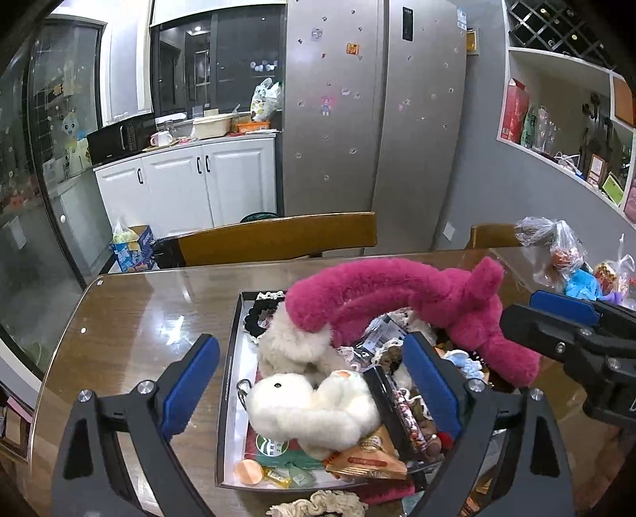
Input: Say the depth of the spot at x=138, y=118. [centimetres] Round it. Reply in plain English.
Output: The distance from the camera to the spot at x=138, y=118 is 107 cm.
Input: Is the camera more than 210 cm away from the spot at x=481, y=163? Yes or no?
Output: No
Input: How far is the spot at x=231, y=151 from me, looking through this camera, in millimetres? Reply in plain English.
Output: The z-distance from the camera to the spot at x=231, y=151 is 1304 mm.
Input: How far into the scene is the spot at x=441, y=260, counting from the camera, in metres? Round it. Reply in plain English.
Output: Seen from the camera, the spot at x=441, y=260 lies at a depth of 0.41 m.
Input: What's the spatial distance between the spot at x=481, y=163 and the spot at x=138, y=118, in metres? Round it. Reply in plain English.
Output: The distance from the spot at x=481, y=163 to the spot at x=138, y=118 is 2.03 m.
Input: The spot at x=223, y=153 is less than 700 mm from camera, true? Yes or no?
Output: No
